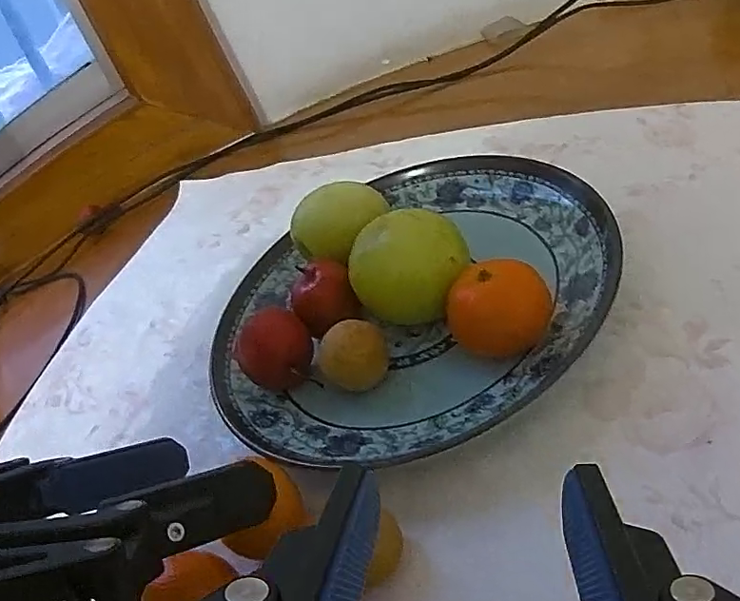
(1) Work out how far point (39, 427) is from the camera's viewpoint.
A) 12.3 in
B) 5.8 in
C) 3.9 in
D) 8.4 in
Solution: A
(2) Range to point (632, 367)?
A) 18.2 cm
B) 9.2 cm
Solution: A
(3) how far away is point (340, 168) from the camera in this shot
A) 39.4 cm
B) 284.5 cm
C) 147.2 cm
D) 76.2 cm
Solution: A
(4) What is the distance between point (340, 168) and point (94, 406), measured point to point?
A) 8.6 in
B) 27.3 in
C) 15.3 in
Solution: A
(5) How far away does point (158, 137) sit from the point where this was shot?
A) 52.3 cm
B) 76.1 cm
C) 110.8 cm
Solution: A
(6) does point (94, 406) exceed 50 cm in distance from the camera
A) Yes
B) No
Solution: B
